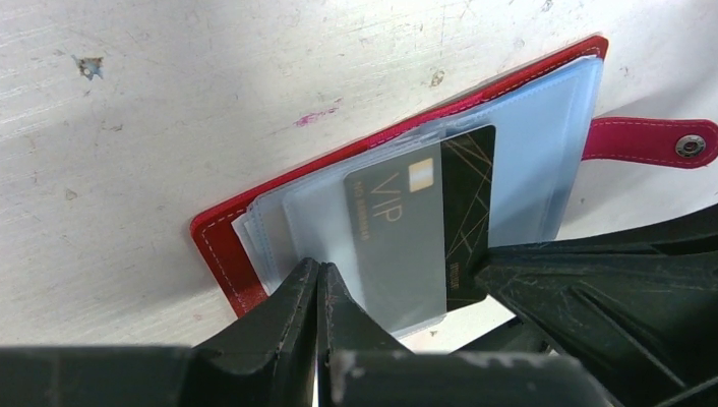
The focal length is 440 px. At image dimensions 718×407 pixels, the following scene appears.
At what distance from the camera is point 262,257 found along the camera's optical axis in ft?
0.462

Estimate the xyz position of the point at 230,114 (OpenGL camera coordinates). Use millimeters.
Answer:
(-32, 22, -109)

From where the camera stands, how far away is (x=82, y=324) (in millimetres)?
122

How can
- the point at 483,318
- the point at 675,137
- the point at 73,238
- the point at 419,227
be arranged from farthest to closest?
the point at 483,318, the point at 675,137, the point at 419,227, the point at 73,238

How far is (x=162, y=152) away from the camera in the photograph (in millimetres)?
105

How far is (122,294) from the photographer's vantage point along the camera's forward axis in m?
0.123

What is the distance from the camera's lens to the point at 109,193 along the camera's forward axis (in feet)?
0.342

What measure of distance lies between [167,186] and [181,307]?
1.86 inches

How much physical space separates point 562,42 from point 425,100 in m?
0.058

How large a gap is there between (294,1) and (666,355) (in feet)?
0.585

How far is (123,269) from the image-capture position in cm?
11.9

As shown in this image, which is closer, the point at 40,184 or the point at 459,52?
the point at 40,184

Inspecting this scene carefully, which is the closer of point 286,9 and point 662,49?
point 286,9

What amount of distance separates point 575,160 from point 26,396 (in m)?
0.205

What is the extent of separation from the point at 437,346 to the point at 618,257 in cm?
12.7

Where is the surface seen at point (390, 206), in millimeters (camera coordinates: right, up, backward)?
(10, -1, -153)

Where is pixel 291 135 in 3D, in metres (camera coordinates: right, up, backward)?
(-0.019, 0.019, -0.122)

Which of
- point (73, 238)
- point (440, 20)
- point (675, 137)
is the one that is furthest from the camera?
point (675, 137)

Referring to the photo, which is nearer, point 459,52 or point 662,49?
point 459,52

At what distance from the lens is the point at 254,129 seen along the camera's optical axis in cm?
11.5

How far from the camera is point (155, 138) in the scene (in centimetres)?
10.3

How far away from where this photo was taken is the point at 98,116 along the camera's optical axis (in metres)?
0.093

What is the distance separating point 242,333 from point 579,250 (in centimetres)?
14.4
